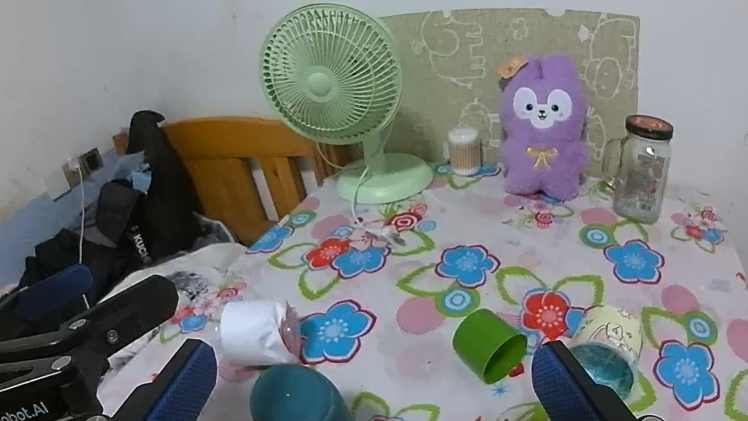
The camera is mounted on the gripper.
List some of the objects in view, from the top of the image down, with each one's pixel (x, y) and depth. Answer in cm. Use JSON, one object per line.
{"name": "green electric fan", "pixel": [333, 72], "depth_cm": 48.2}
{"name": "purple plush toy", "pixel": [543, 105], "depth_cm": 50.9}
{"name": "cotton swab container", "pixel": [464, 143], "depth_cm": 63.6}
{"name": "wooden chair", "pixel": [217, 153], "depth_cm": 94.3}
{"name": "glass jar", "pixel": [635, 166], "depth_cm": 42.7}
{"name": "black bag", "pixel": [120, 207], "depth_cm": 89.6}
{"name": "black bag", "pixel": [168, 223], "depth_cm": 96.8}
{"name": "white paper roll", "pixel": [251, 331], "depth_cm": 34.0}
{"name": "cartoon print cup", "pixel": [607, 343], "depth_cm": 24.0}
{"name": "green plastic cup", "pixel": [489, 345], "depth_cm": 29.7}

